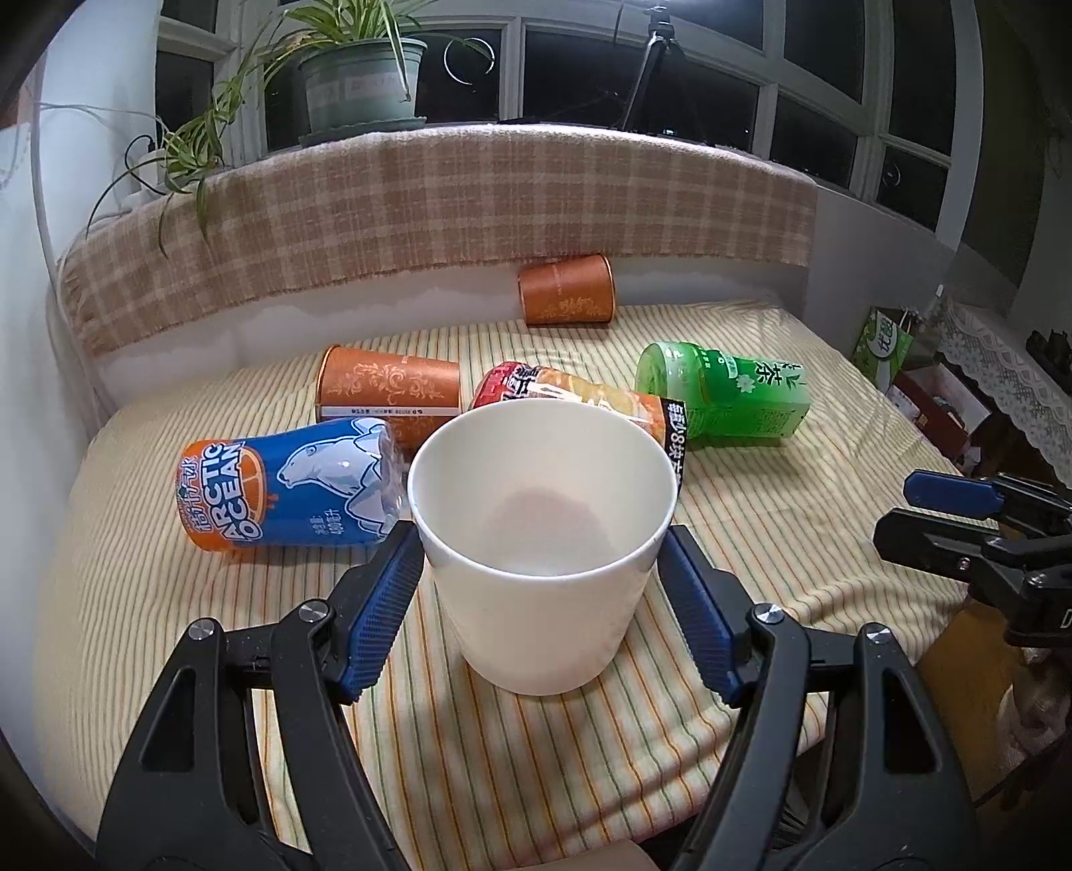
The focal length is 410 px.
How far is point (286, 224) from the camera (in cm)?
28.2
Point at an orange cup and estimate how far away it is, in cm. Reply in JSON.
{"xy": [571, 291], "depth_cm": 36.4}
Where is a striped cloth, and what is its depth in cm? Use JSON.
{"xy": [482, 775], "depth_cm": 12.2}
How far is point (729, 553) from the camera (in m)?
0.210
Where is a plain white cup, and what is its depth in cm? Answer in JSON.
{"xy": [541, 506], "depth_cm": 15.9}
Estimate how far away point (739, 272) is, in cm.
45.9
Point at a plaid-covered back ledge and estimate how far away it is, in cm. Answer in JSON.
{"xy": [374, 204], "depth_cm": 30.1}
